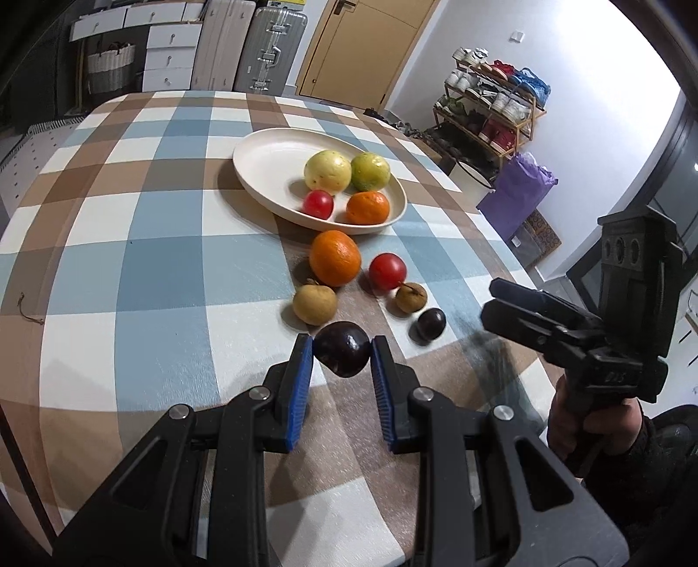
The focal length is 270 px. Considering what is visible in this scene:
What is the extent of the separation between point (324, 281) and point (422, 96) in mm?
3069

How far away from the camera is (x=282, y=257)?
242 millimetres

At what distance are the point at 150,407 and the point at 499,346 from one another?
34.5 centimetres

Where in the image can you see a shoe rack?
(489,114)

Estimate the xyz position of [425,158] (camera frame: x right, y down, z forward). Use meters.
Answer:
(0.213, -0.292, 0.613)

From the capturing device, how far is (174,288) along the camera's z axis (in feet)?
0.590

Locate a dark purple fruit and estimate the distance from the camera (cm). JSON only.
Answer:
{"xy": [342, 359], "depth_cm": 12.1}

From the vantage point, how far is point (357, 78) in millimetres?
2501

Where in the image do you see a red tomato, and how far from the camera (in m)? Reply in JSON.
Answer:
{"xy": [387, 270], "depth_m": 0.241}

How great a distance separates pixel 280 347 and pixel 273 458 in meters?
0.080

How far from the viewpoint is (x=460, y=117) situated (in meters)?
1.640

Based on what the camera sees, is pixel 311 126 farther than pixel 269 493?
Yes

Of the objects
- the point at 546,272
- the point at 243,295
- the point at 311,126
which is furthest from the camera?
the point at 546,272

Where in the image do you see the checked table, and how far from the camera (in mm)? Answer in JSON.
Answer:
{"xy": [131, 270], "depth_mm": 171}

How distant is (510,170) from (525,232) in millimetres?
433

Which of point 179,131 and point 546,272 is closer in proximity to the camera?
point 179,131

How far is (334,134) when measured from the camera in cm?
49.1

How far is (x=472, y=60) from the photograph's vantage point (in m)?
1.337

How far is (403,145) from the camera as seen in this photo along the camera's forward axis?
61.4 centimetres

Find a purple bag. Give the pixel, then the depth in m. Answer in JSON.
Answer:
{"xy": [519, 188], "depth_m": 1.304}

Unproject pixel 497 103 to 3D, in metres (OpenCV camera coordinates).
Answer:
(1.027, -1.123, 1.284)

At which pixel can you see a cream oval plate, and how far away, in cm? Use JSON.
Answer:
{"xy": [261, 174], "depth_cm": 30.2}

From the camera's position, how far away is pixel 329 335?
0.416 feet
